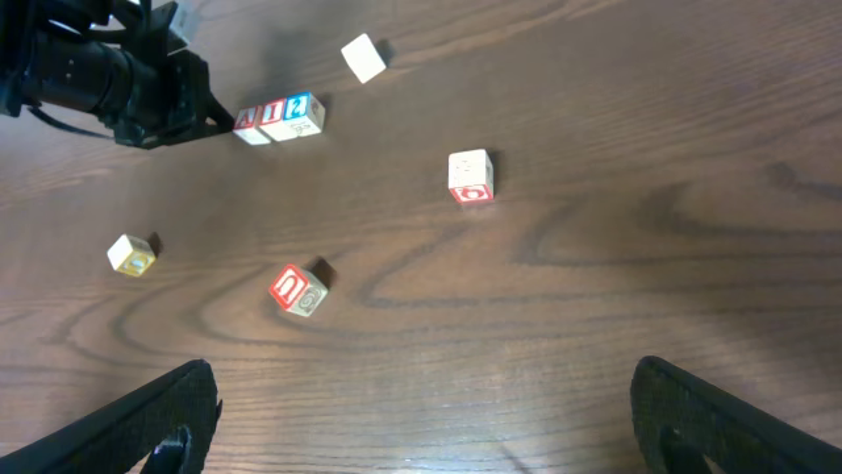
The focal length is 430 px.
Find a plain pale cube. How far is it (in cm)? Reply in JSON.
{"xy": [363, 59], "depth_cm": 43.1}
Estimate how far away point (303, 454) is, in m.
0.333
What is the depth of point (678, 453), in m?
0.080
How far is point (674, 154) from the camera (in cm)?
30.6
